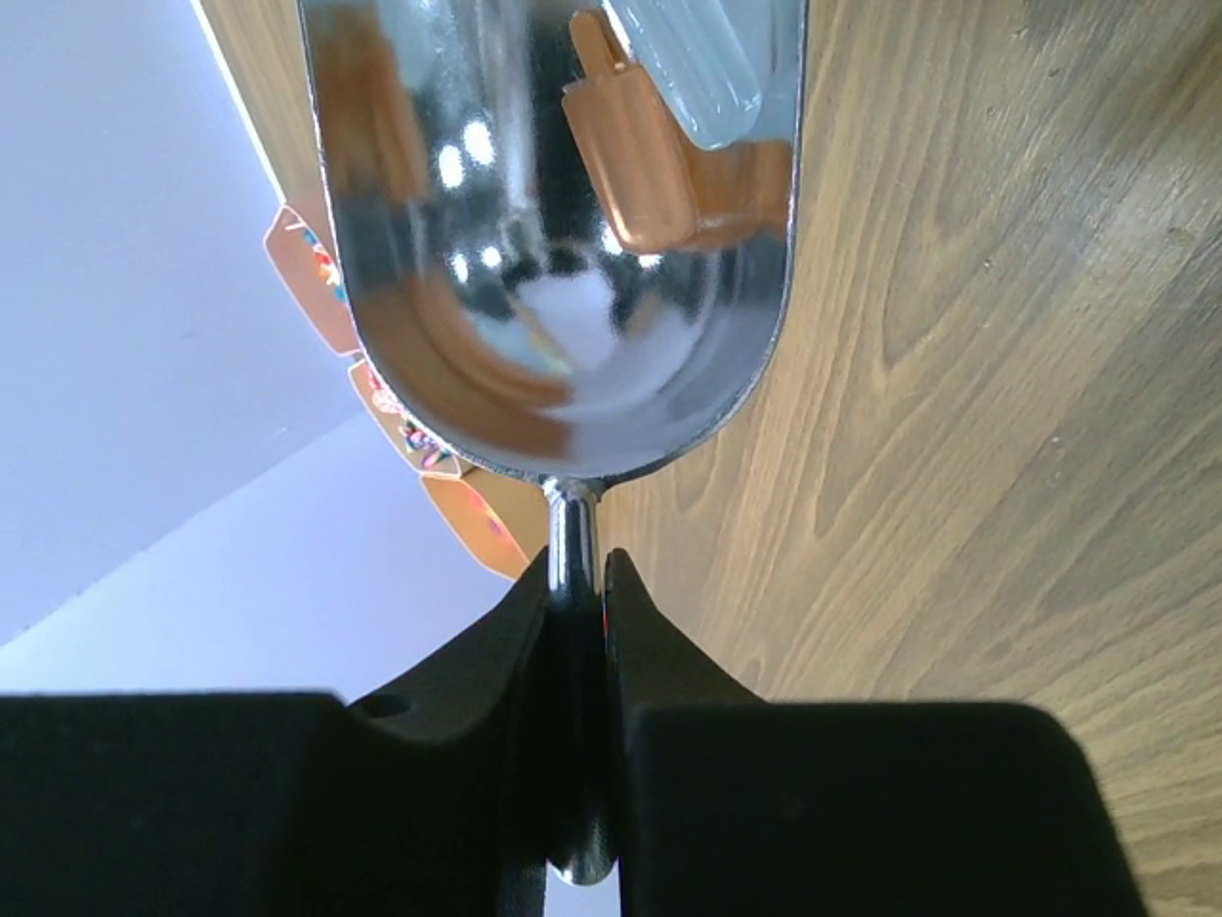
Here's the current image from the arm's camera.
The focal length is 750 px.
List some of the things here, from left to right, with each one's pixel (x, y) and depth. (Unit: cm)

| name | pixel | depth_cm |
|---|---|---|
| orange box | [296, 243] | 58.8 |
| orange box | [432, 461] | 60.5 |
| orange box | [503, 522] | 49.9 |
| brown plastic popsicle | [623, 130] | 9.7 |
| light blue plastic popsicle | [701, 63] | 9.6 |

